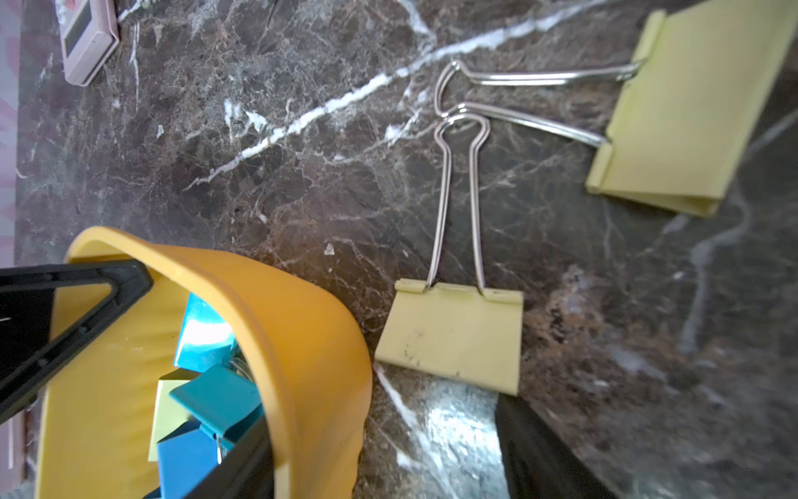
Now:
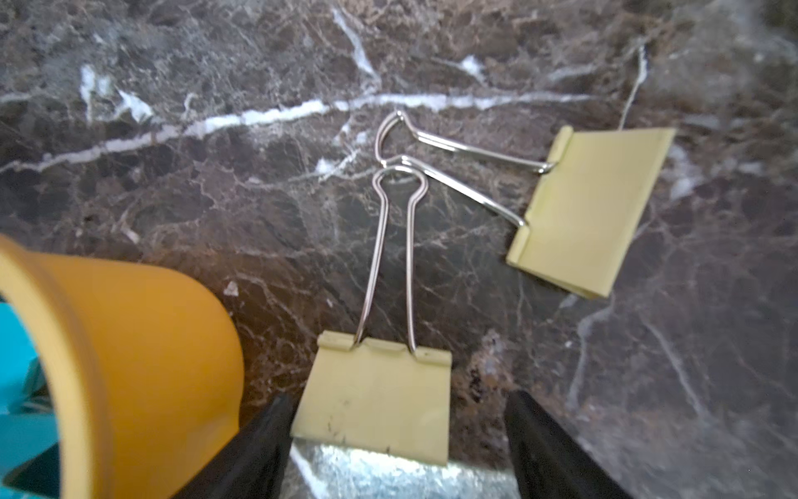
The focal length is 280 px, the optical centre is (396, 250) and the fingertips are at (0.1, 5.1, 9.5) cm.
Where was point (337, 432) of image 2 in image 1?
[412, 357]
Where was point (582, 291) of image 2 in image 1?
[689, 204]
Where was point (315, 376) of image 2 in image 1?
[393, 313]
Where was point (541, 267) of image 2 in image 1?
[629, 185]
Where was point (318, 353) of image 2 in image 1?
[396, 295]
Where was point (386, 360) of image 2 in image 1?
[456, 300]
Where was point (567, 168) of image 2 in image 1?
[659, 63]
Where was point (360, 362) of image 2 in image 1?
[432, 302]
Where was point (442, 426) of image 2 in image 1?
[512, 358]
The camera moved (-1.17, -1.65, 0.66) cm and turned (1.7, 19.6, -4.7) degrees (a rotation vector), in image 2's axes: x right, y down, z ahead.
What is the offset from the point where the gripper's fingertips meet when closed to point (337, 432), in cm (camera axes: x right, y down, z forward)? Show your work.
Match in image 1: (412, 357)
Lens distortion: small
Without the rotation = (412, 357) rotated by (-1.7, -19.6, 4.7) degrees = (304, 369)
Disparity in y = 369 - 432 = -63 px
Pixels from centre = 369 - 250 = 119 px
Depth = (focal length · move down - pixels from centre · move ahead) / disparity = (280 · (-1.65) - 119 · 0.66) / (-63) = (-462 - 78.54) / (-63) = -540.54 / (-63) = 8.6 cm
Right of the camera ≈ -1.8 cm
Down from the camera ≈ 5.2 cm
From the fingertips = (right, down, depth) - fingertips = (-1.8, 5.2, 8.6) - (0.1, 5.1, 9.5) = (-1.9, 0.1, -0.9) cm
Would the fingertips close on that exact spot? yes
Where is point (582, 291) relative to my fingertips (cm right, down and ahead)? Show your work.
Match in image 1: (689, 204)
Lens distortion: small, but non-square pixels can throw off triangulation
Estimated depth ≈ 9.1 cm
Right of the camera ≈ 6.1 cm
Down from the camera ≈ 1.2 cm
From the fingertips = (right, down, depth) - fingertips = (6.1, 1.2, 9.1) - (0.1, 5.1, 9.5) = (6.0, -3.9, -0.4) cm
Would the fingertips close on that exact spot? no
